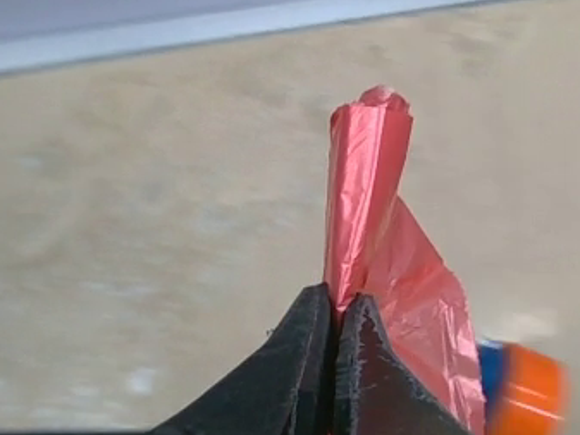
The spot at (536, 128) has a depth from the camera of 18.4 inches.
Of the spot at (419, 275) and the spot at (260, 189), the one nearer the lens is the spot at (419, 275).
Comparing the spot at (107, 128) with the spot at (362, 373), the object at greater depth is the spot at (107, 128).
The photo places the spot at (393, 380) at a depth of 3.7 inches.
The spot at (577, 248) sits 17.4 inches from the camera.
